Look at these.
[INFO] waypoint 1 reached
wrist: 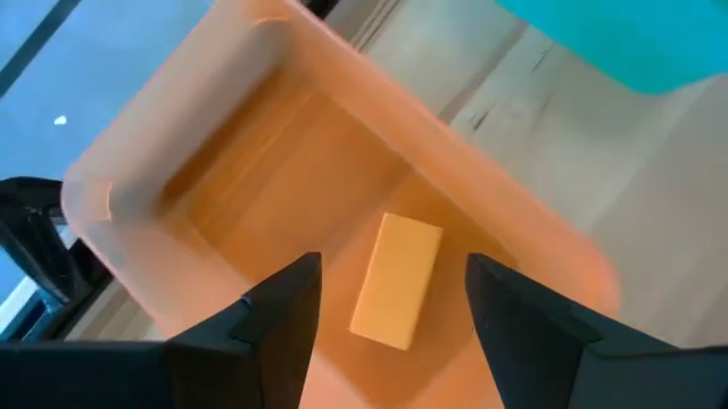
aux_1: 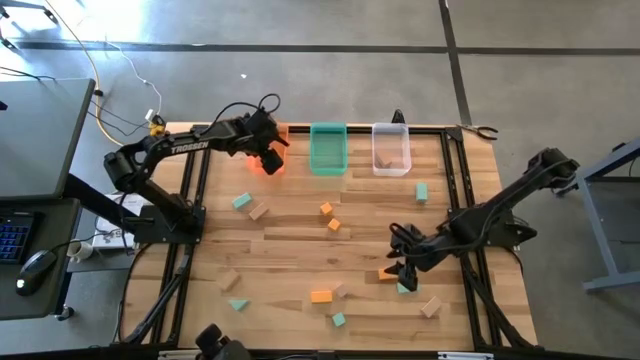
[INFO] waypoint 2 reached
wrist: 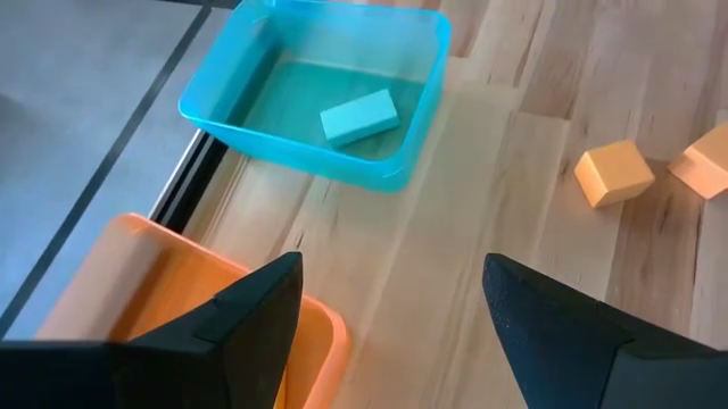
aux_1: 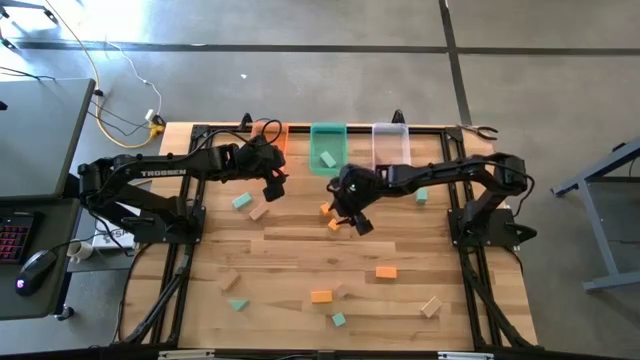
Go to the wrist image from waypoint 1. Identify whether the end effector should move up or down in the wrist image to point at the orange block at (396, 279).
down

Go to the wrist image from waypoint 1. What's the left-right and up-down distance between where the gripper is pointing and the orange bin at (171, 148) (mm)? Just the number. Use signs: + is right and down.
[-110, -20]

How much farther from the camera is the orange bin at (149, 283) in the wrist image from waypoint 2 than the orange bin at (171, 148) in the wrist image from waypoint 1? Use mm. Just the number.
114

